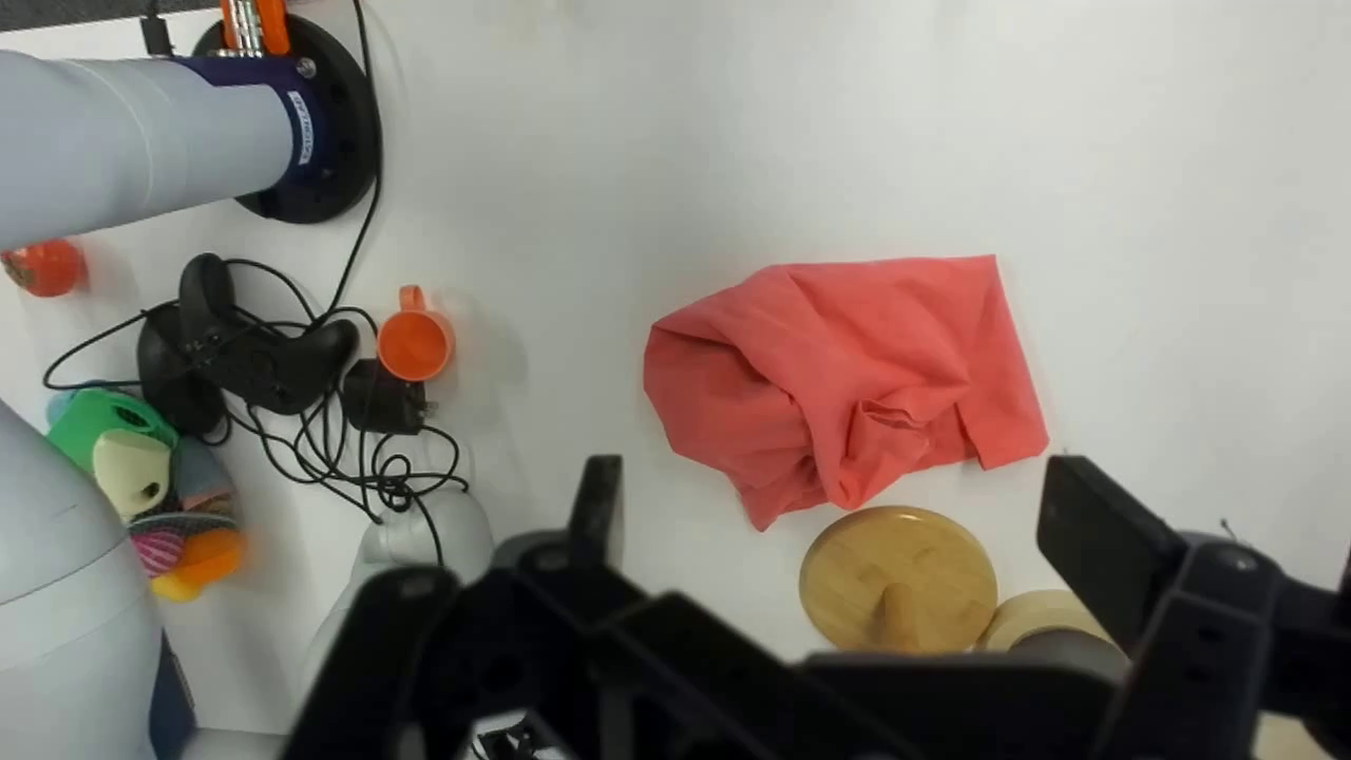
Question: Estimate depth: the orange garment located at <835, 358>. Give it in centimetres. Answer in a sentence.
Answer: The orange garment located at <835, 358> sits 51.6 centimetres from the camera.

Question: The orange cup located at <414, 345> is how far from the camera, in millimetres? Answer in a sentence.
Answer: The depth of the orange cup located at <414, 345> is 647 millimetres.

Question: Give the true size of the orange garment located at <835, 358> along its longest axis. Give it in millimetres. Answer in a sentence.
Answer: The object referred to as the orange garment located at <835, 358> is roughly 265 millimetres long.

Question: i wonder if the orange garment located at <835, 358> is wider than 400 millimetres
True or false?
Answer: False

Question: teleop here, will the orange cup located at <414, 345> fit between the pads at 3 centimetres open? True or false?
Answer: False

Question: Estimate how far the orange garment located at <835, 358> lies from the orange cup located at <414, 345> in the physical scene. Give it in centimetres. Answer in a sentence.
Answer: Going straight from the orange cup located at <414, 345> to the orange garment located at <835, 358> covers 35.1 centimetres.

